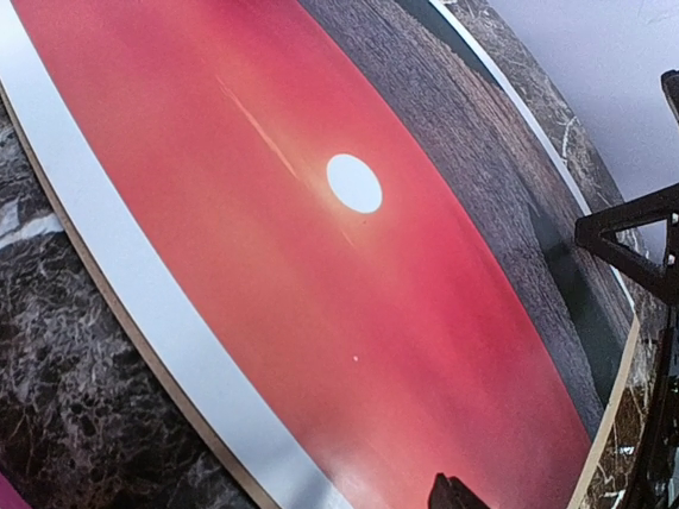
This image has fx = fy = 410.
Query: to point at the small white sun seen at (352, 178) how must the gripper move in left right and up down
1: right by 2 centimeters / down by 6 centimeters
2: right by 2 centimeters / up by 6 centimeters
Result: 2
Query: How far must the jaws travel forward to reach the level of the small white sun seen at (352, 178)?
1: 14 centimeters
2: 5 centimeters
3: 7 centimeters
4: 10 centimeters
Result: 4
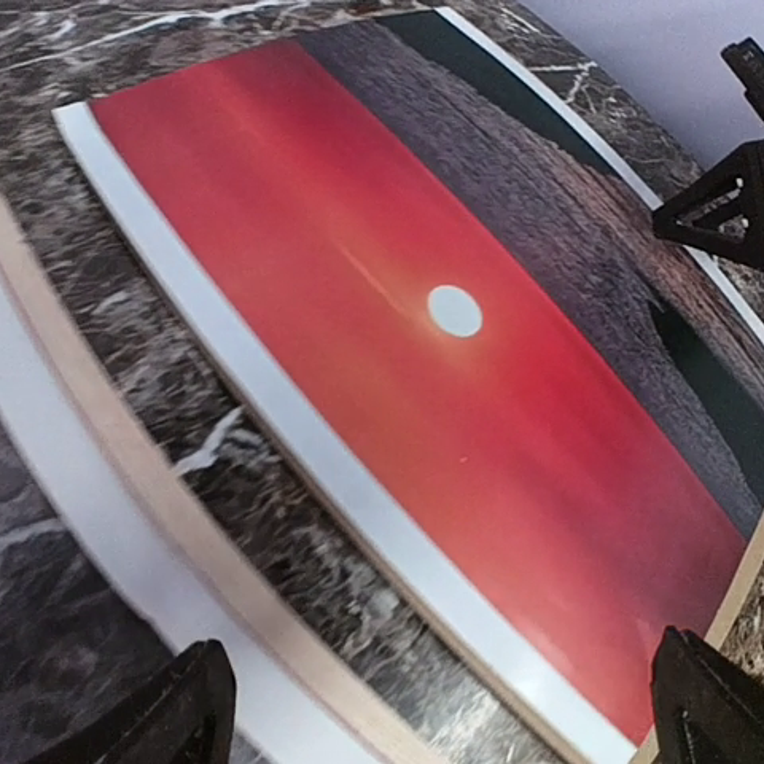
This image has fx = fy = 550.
Query: How far must the jaws travel forward to reach the level of the red sky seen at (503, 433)?
1: 14 centimeters
2: 5 centimeters
3: 8 centimeters
4: 23 centimeters
Result: 1
